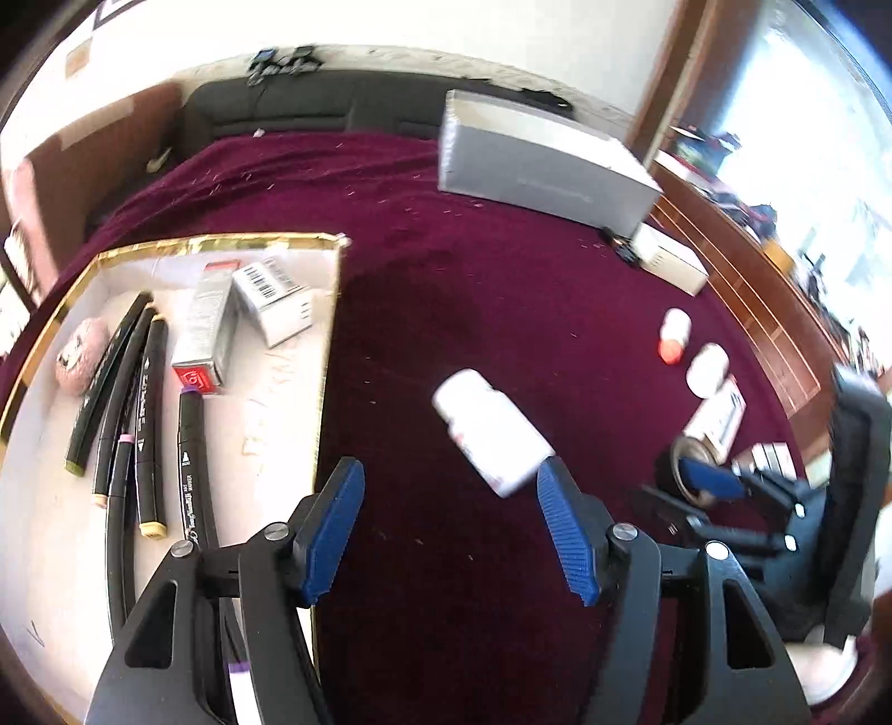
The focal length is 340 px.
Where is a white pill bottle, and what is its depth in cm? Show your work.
Location: (488, 426)
Edges: (447, 380), (531, 479)
Size in the image = sqrt((531 - 447)**2 + (479 - 380)**2) = 130 px
True size ~ 6.4 cm
Depth = focal length * true size / size in the image = 340 * 6.4 / 130 = 16.7 cm
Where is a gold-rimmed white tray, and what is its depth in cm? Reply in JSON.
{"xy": [265, 424], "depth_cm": 16.1}
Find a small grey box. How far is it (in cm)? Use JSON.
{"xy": [509, 152], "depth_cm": 32.2}
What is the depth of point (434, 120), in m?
1.066
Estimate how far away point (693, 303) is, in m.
0.372
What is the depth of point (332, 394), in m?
0.182
